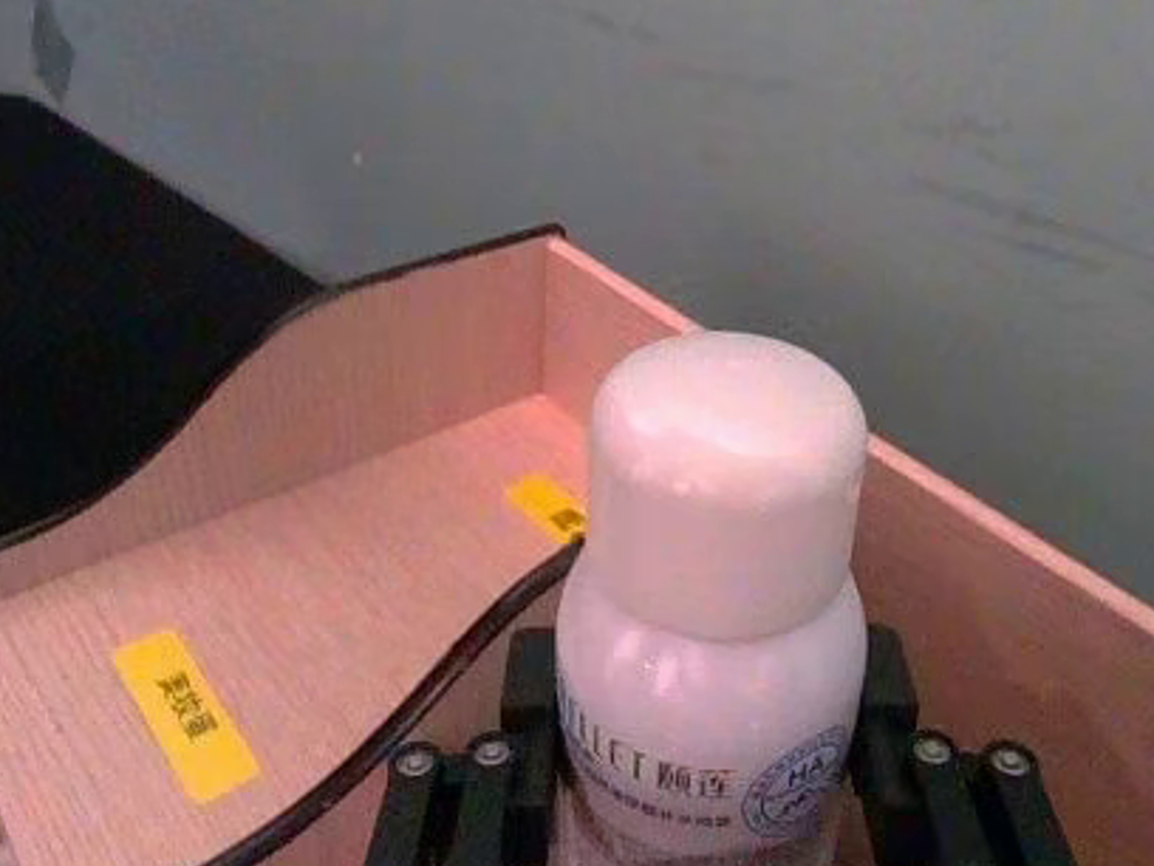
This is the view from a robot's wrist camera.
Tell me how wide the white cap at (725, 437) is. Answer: 3.1 cm.
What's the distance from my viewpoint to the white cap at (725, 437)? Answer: 12.5 cm.
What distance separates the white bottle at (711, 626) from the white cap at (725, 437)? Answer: 2.4 cm.
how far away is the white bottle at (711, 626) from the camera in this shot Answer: 13.0 cm.
